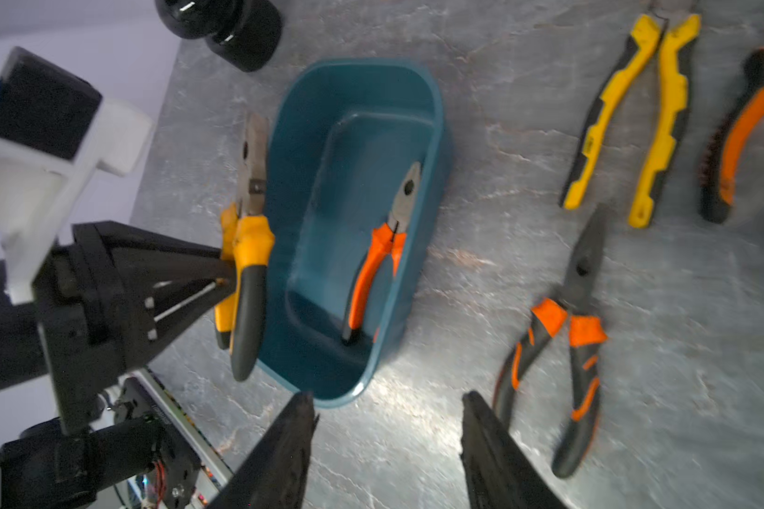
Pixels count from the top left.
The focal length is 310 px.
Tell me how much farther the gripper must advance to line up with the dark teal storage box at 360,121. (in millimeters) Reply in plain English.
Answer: Along the gripper's pointing direction, the dark teal storage box at 360,121 lies ahead of the fingertips by 267mm.
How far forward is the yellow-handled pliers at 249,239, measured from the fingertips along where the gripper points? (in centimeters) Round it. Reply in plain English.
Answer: The along-axis distance from the fingertips to the yellow-handled pliers at 249,239 works out to 10cm.
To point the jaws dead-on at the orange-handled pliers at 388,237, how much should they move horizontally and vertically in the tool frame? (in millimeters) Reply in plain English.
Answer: The sideways and vertical offset from the gripper's axis to the orange-handled pliers at 388,237 is 3mm to the right and 32mm down.
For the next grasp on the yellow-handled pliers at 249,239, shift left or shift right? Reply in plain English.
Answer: The yellow-handled pliers at 249,239 lies to the gripper's left.
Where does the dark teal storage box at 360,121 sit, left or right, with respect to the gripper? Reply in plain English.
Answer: Relative to the end effector, the dark teal storage box at 360,121 falls on the left.
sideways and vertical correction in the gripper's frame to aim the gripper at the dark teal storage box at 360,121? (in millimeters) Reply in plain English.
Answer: The sideways and vertical offset from the gripper's axis to the dark teal storage box at 360,121 is 25mm to the left and 43mm up.
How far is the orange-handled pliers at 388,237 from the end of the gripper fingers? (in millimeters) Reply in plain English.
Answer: Straight-line range from the fingertips to the orange-handled pliers at 388,237: 176mm.
